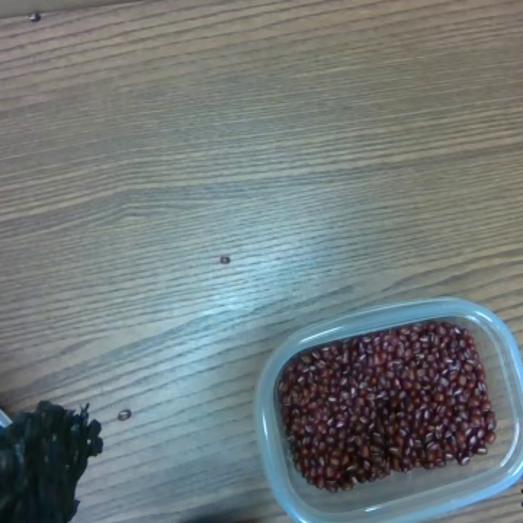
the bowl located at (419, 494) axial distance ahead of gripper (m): 0.120
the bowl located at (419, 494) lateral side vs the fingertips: right
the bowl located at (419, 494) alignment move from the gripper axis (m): right by 0.059 and down by 0.167
